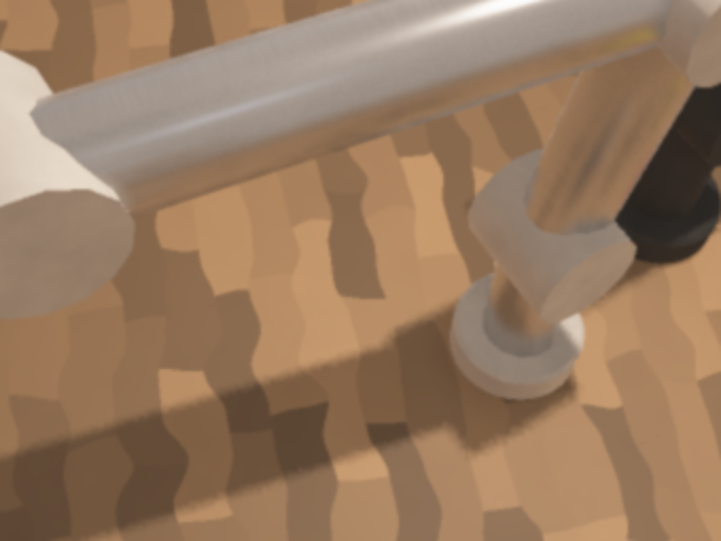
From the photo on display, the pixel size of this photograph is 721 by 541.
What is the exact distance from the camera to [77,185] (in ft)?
1.524

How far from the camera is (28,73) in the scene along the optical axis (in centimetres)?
51.6

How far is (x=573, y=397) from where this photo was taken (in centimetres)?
81.4

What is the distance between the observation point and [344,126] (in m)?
0.503

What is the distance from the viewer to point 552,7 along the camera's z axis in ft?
1.654

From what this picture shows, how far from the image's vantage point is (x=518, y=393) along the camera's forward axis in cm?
79.7

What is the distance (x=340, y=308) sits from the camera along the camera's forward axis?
0.855 m

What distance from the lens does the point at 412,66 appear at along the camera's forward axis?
497 millimetres
